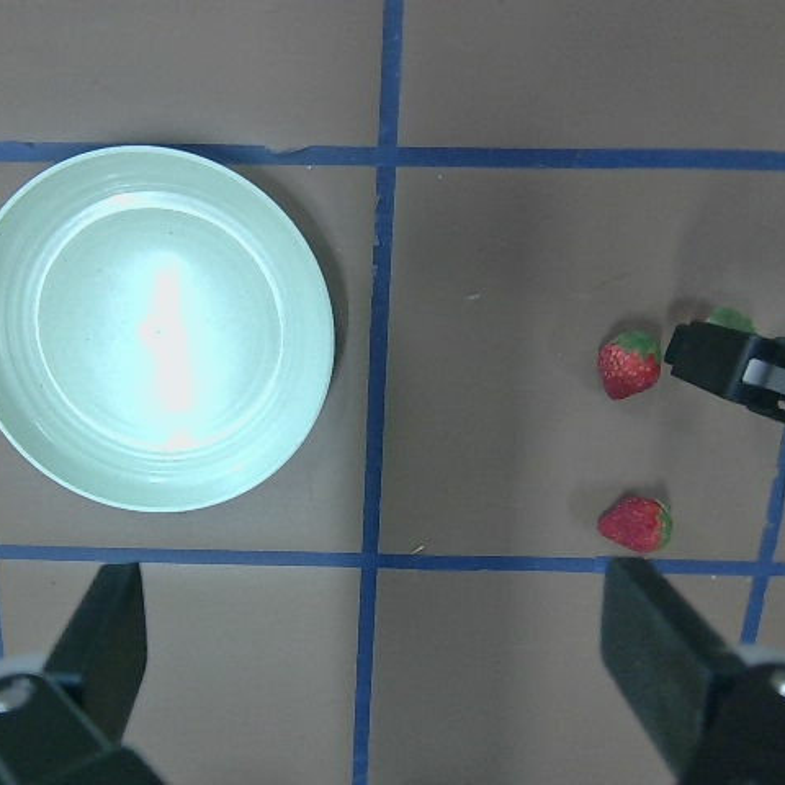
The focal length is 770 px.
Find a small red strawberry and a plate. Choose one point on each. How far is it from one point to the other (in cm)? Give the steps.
Small red strawberry: pixel (636, 524), depth ≈ 43.4 cm
Plate: pixel (149, 318), depth ≈ 42.2 cm
Offset in the image plane ≈ 29.7 cm
Depth offset = 43.4 − 42.2 = 1.2 cm
Total distance = √(offset in the image plane² + depth offset²) = √(29.7² + 1.2²) = 29.7 cm
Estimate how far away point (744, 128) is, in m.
0.39
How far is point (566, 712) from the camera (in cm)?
50.0
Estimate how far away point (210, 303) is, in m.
0.42
